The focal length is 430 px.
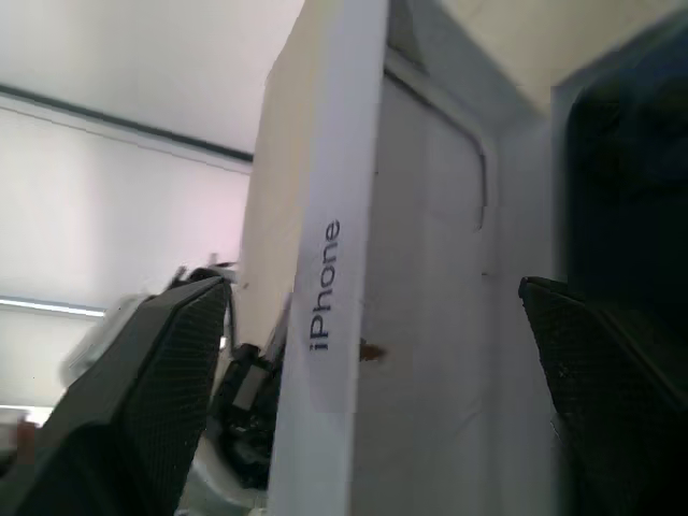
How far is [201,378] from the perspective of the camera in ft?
0.257

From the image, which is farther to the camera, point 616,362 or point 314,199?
point 314,199

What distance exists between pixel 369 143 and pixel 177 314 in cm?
5.1

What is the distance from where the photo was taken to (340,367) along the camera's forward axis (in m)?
0.084

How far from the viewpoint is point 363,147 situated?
89 mm

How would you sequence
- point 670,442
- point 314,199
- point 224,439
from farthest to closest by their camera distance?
point 224,439 → point 314,199 → point 670,442

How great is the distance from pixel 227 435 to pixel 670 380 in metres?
0.144

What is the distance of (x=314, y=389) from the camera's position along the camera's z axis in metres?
0.089

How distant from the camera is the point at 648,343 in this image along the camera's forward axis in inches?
2.51

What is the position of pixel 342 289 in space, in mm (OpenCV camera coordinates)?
(1, 6, 86)

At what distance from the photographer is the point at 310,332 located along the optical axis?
0.095 m

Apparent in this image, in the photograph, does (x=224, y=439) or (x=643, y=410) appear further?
(x=224, y=439)

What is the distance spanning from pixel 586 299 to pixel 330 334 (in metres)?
0.047

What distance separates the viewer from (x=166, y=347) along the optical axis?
66 millimetres

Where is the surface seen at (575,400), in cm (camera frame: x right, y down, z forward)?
(4.2, 2.5, 7.5)

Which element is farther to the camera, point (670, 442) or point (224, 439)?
point (224, 439)

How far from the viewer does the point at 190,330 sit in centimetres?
7.5

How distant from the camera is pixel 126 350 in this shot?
63mm

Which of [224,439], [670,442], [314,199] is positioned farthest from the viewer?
[224,439]

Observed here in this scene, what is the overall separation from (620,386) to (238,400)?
0.129 m

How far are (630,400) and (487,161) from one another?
14.0cm

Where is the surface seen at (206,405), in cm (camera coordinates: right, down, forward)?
(-2.6, 2.9, 8.2)
